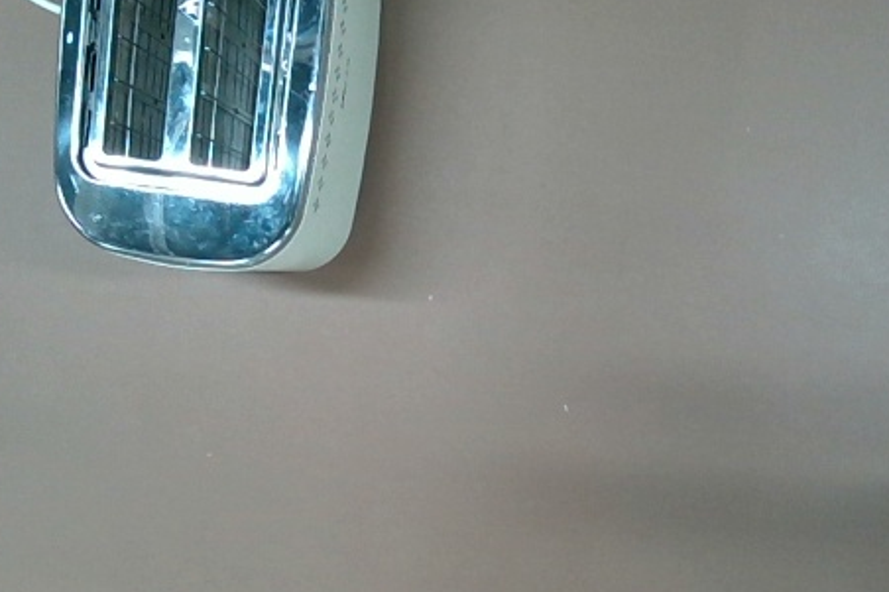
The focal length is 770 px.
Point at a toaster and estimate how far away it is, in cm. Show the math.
Pixel: (221, 10)
Edge pixels: (59, 74), (371, 80)
Size in pixels = √((371 - 59)² + (80 - 74)²) = 312 px
Real size ≈ 20.1 cm
Depth = focal length × real size / size in pixels = 770 × 20.1 / 312 = 49.6 cm
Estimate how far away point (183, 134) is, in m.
0.444
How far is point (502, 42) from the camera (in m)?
0.589
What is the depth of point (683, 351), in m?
0.608
